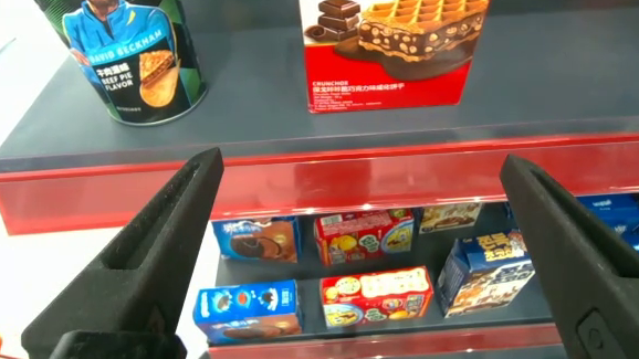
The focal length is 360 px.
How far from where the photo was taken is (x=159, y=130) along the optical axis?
234 millimetres

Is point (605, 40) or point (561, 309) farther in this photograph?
point (605, 40)

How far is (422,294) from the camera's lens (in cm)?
47.6

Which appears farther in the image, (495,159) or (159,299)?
(495,159)

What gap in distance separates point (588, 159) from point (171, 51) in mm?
260

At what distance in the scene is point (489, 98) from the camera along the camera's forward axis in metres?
0.230

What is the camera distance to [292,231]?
0.553 meters

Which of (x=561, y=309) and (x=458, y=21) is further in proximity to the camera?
(x=458, y=21)

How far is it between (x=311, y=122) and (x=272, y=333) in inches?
15.01

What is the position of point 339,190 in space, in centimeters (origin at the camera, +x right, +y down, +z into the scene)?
(1.3, 0.7, 22.7)

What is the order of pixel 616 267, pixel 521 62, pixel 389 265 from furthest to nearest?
pixel 389 265, pixel 521 62, pixel 616 267

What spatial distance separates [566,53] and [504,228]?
15.74 inches

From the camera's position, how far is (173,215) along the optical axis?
0.311 ft

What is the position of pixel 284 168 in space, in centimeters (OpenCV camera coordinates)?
(-2.1, -0.7, 22.0)

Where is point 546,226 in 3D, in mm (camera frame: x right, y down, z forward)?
(63, 13, 98)

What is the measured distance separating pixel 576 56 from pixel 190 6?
0.326 metres

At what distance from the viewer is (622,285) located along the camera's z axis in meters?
0.073

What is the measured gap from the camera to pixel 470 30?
0.191 metres

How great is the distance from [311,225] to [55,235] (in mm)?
415

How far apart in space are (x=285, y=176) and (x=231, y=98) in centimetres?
7.1

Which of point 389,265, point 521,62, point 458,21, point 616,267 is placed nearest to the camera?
point 616,267

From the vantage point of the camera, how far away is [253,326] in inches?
19.23

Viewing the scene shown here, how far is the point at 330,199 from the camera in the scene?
230mm
